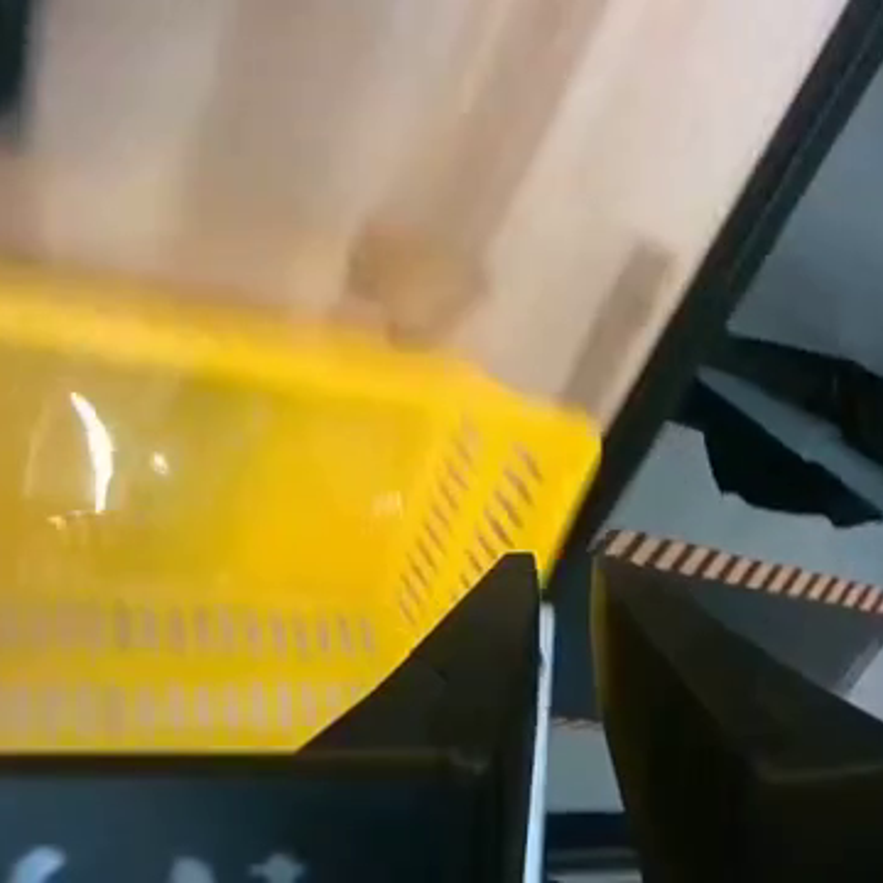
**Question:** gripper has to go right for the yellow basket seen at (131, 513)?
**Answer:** No.

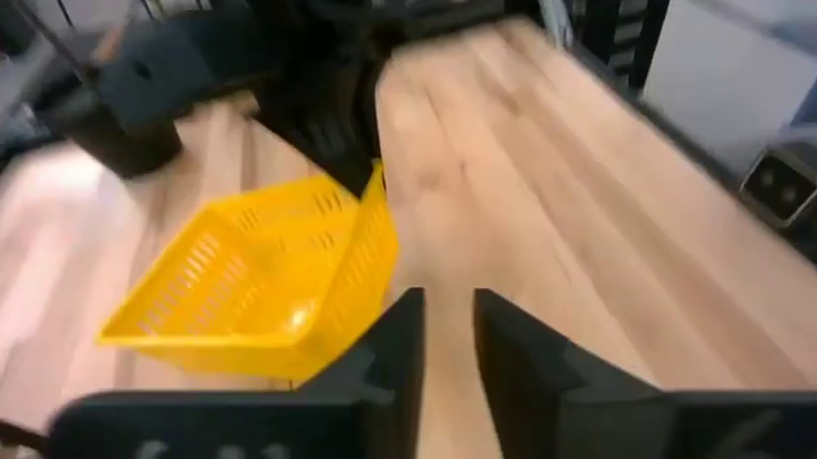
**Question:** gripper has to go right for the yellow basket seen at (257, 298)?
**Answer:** No.

